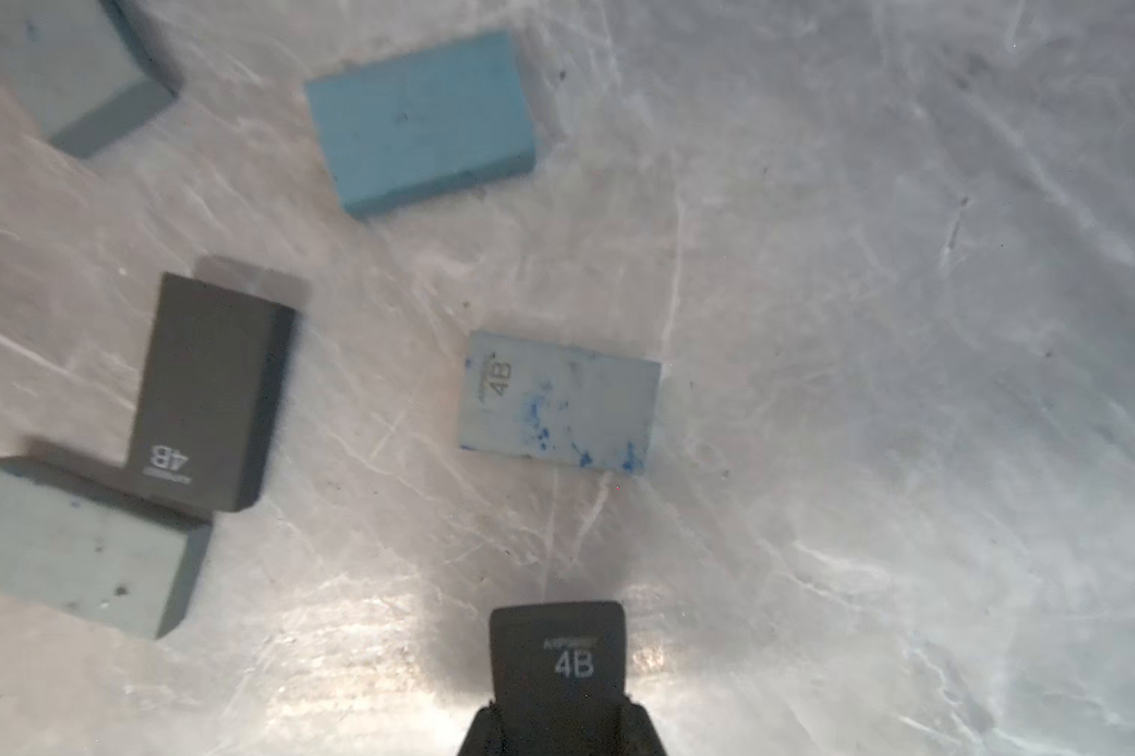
Q1. The black eraser at pixel (223, 332) length (centimetres)?
A1. 4.4 cm

Q2. How far is it from the black eraser at pixel (223, 332) over to the grey eraser at pixel (61, 541) (centimetres)?
A2. 5.5 cm

